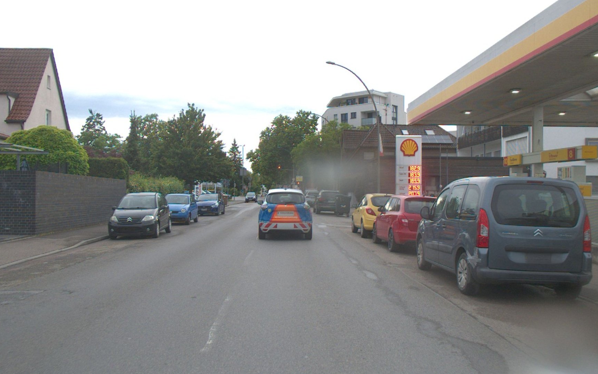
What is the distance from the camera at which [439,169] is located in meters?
40.4

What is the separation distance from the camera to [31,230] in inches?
701

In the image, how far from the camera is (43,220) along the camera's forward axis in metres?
18.2

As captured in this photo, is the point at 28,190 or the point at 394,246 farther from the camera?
the point at 28,190

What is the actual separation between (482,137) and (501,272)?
45002mm

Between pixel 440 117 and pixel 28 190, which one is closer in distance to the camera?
pixel 28 190

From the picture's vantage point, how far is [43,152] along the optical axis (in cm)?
1899

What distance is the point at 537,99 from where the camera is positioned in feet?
76.5

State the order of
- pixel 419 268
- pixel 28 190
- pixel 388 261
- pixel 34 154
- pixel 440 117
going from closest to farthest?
pixel 419 268 < pixel 388 261 < pixel 28 190 < pixel 34 154 < pixel 440 117

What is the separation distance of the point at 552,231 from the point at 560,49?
937 cm

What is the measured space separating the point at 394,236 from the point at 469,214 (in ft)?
19.4

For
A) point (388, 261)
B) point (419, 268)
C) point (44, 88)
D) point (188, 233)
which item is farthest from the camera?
point (44, 88)

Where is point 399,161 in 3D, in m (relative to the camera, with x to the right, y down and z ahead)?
(6.73, -1.62, 37.44)

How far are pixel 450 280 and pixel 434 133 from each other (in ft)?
189

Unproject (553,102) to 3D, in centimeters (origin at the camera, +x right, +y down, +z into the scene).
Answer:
(1102, -347, 2421)

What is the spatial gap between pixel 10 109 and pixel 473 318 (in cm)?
3497

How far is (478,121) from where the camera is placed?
99.2 ft

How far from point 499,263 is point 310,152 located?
64.9 meters

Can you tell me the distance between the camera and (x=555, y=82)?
65.1 feet

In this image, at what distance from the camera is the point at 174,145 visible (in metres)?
53.3

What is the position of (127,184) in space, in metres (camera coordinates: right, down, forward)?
(-8.71, -0.12, 28.25)

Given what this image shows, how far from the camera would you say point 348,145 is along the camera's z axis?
6551 centimetres

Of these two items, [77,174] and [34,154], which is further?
[77,174]
